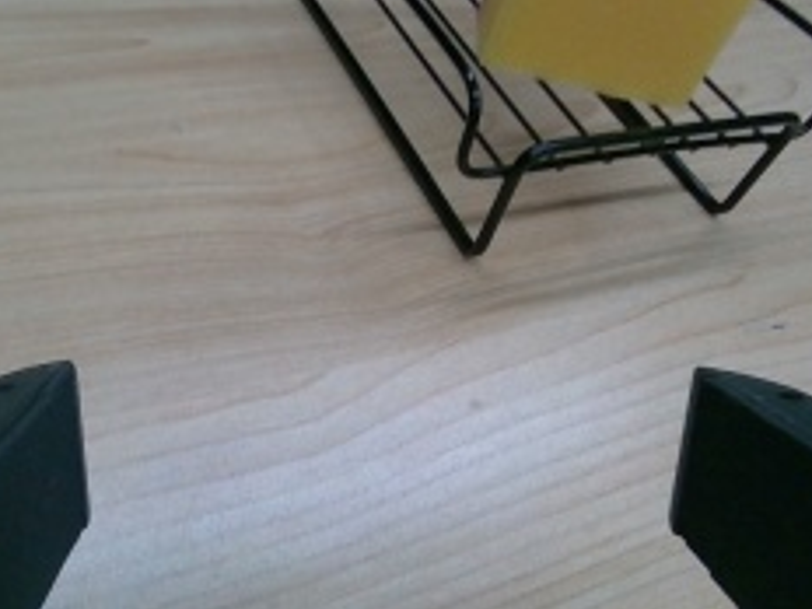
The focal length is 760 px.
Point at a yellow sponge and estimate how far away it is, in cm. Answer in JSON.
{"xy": [610, 15], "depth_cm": 22.0}
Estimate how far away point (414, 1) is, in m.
0.307
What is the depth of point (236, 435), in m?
0.189
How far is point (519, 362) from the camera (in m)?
0.218
